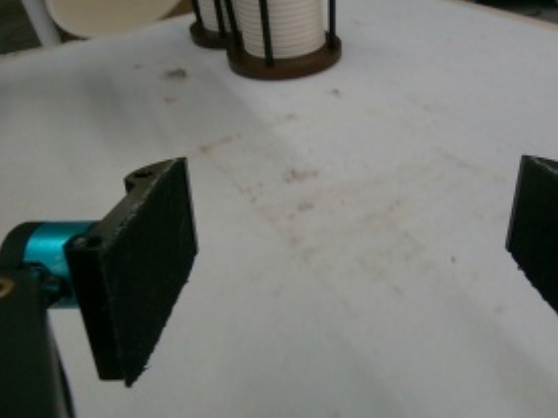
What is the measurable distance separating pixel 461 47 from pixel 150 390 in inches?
14.88

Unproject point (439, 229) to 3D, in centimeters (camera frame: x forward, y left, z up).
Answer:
(21.3, -8.0, -1.0)

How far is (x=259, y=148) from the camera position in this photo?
0.969ft

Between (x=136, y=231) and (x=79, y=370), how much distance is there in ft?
0.423

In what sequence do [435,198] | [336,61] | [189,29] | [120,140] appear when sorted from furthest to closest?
[189,29] > [336,61] > [120,140] > [435,198]

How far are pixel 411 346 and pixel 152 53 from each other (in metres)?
0.410

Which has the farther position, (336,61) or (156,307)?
(336,61)

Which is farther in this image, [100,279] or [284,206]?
[284,206]

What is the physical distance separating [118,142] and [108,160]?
0.024 m

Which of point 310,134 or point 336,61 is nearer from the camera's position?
point 310,134

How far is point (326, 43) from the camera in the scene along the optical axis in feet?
1.315

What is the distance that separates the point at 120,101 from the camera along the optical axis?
1.244 feet

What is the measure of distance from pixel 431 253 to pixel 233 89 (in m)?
0.237

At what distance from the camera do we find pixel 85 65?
45.7 cm

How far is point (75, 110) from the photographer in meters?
0.377

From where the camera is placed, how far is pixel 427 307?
17.9 cm

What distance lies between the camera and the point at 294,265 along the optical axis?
0.686 feet

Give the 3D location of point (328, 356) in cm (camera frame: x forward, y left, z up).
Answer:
(17.0, -2.0, -5.7)

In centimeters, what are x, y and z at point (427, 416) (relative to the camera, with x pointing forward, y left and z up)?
(14.6, -5.1, -7.1)

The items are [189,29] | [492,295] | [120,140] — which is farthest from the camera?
[189,29]

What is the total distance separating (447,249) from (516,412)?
0.079 metres

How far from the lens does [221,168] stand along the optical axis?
28.2 cm

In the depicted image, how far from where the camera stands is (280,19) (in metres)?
0.363
